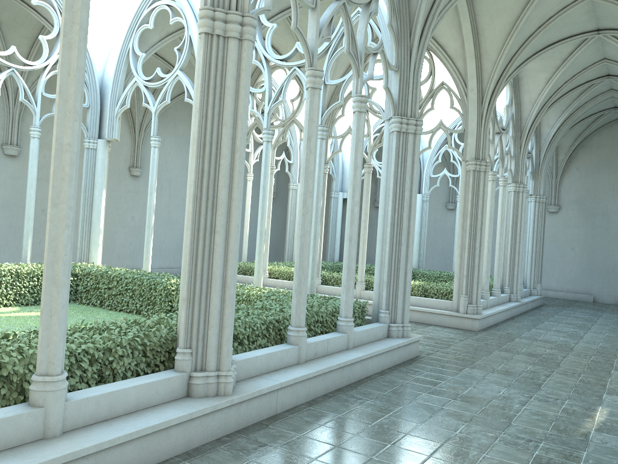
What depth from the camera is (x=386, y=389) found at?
706 cm

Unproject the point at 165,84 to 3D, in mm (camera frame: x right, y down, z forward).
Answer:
(-3360, -3430, 12492)

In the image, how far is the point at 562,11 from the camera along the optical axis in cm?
1223

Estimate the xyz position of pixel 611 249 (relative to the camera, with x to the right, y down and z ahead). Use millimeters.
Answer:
(12728, 725, 22552)

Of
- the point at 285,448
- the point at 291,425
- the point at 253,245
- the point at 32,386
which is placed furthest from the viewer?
the point at 253,245

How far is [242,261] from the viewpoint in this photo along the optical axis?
18.5 m

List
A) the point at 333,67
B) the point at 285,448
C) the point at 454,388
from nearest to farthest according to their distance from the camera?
the point at 285,448
the point at 454,388
the point at 333,67

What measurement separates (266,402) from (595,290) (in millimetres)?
21315

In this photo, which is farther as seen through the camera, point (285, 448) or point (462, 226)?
point (462, 226)

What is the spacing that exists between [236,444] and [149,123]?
56.2 feet

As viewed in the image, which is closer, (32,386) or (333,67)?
(32,386)

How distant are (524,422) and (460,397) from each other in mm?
957

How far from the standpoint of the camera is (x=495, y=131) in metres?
15.0

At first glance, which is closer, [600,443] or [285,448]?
[285,448]

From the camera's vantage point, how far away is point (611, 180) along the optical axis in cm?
2267

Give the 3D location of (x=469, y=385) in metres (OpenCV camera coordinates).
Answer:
(2.26, 2.17, 7.56)

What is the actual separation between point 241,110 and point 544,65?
1314 centimetres

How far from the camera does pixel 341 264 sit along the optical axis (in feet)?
76.2

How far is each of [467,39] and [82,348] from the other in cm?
1099

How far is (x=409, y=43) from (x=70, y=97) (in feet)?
21.6

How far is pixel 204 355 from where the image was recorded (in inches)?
203

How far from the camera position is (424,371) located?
26.9ft

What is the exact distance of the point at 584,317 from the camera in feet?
55.6
